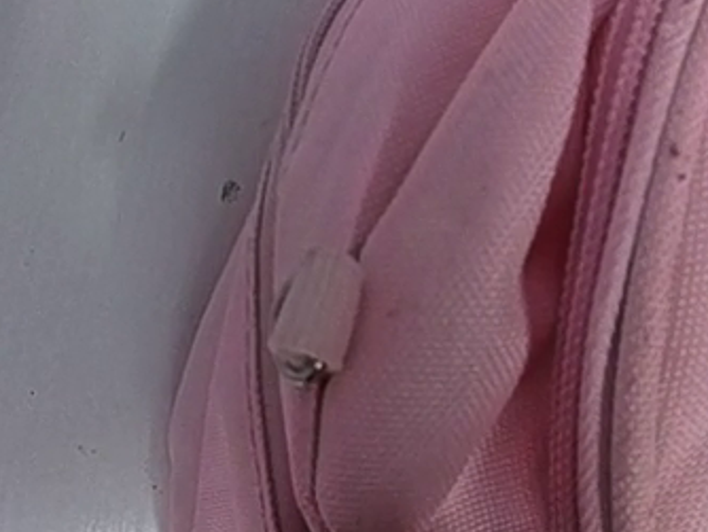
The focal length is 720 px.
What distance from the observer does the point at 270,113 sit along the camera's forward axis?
0.154 m

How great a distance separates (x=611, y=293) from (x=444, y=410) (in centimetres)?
2.7

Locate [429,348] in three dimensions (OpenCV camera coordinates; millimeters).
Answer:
(9, 10, 90)

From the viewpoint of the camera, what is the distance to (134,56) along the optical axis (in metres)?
0.142

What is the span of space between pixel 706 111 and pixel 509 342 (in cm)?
4.2

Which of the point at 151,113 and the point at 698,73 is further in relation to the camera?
the point at 151,113

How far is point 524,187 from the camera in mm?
90

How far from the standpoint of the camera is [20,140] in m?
0.132

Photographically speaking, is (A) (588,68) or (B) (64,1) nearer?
(A) (588,68)

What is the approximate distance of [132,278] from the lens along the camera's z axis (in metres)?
0.142

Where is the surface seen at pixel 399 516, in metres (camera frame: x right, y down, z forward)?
(0.006, 0.031, 0.087)

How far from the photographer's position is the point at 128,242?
5.58 inches

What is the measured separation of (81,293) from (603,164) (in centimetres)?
10.1

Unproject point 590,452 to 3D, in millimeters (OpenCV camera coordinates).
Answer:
(31, 25, 91)

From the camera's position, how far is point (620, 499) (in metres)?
0.089

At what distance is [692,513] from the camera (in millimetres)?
92

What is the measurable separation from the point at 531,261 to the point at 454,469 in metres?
0.028

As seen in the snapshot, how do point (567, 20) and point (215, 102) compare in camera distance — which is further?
point (215, 102)

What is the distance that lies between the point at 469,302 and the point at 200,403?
73 millimetres

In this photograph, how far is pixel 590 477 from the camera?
0.296ft

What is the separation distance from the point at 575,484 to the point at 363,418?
3.0 cm
